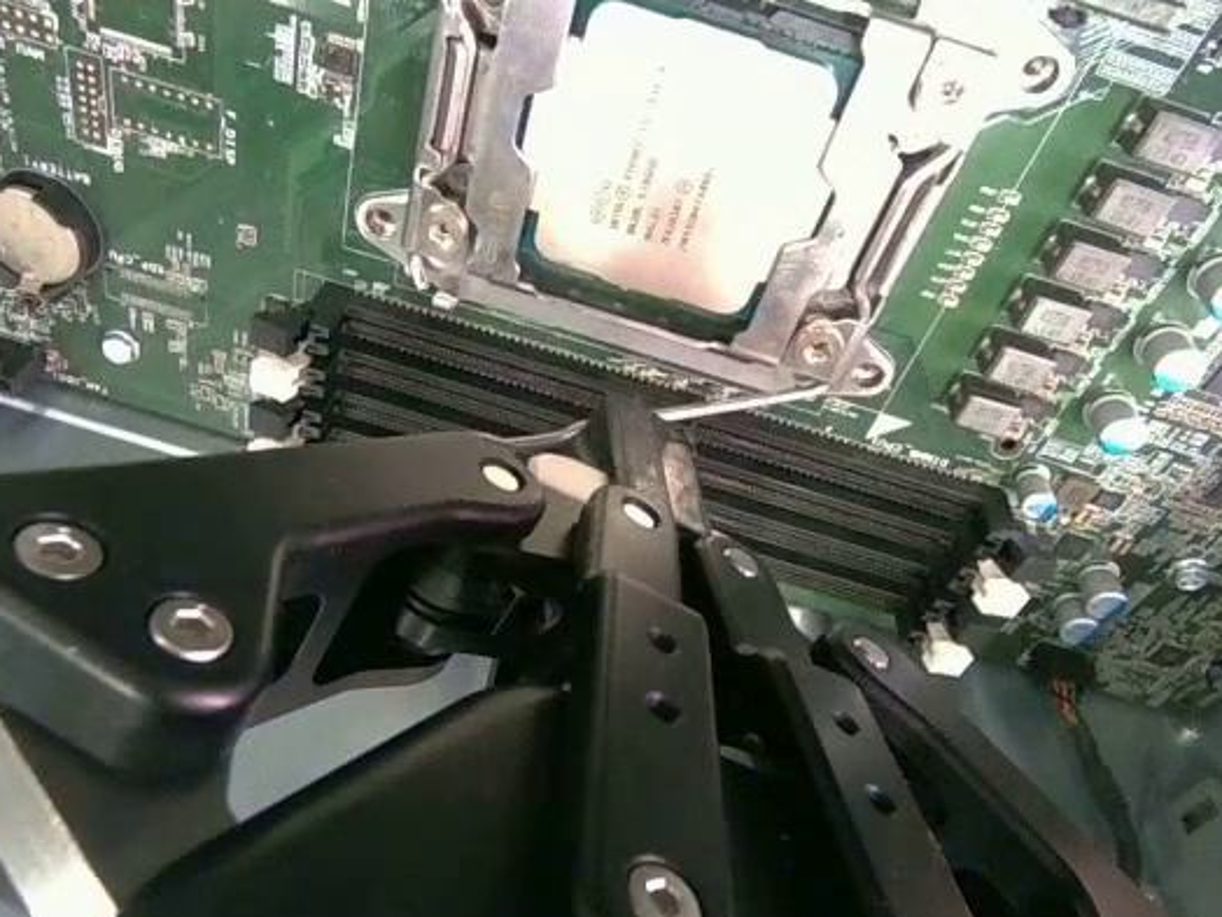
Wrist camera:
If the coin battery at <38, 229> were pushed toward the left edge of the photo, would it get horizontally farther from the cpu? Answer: yes
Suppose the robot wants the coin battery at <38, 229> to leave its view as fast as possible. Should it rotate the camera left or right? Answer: right
